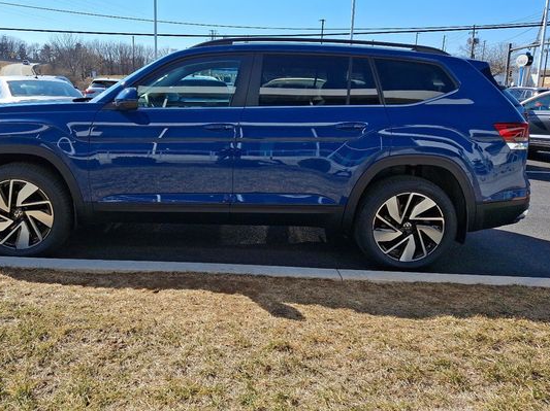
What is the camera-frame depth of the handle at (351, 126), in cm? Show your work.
Edge pixels: (335, 124), (366, 127)
Real span across the line of sight ≈ 22.9 cm
Span in pixels = √((366 − 335)² + (127 − 124)²) = 31 px
Focal length ≈ 480 px
Distance = focal length × real span ÷ span in pixels = 480 × 22.9 ÷ 31 = 354.6 cm
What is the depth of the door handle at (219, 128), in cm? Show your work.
Edge pixels: (202, 125), (236, 127)
Real span across the line of sight ≈ 24.3 cm
Span in pixels = √((236 − 202)² + (127 − 125)²) = 34 px
Distance = focal length × real span ÷ span in pixels = 480 × 24.3 ÷ 34 = 343.1 cm
